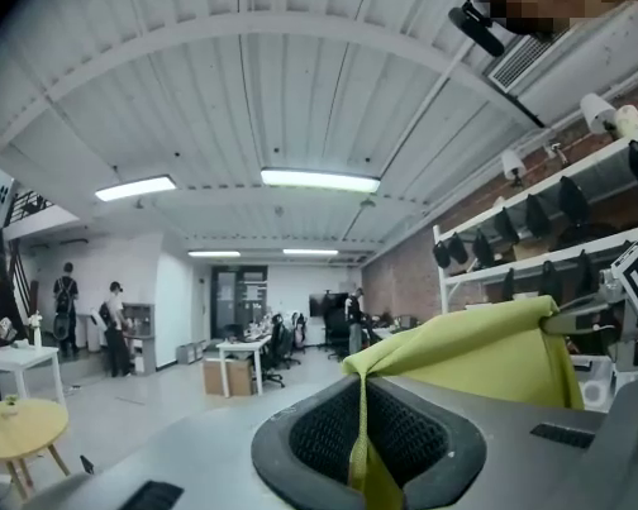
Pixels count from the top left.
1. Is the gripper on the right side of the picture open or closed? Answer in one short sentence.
It looks closed on the edge of the fabric.
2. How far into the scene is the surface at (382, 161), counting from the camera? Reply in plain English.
The picture puts the surface at (382, 161) at a depth of 2.11 m.
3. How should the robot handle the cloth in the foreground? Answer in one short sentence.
Lift it slowly by the edge so it doesn't snag on the rim of the opening.
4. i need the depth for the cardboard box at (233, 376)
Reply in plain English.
The estimated depth of the cardboard box at (233, 376) from the camera is 2.33 m.
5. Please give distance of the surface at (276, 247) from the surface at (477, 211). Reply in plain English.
The surface at (276, 247) and the surface at (477, 211) are 3.97 m apart.
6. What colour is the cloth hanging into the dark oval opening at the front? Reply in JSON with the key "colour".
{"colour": "yellow-green"}
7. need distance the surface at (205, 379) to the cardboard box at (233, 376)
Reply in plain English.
Measured in 3D, the distance from the surface at (205, 379) to the cardboard box at (233, 376) is 0.46 m.
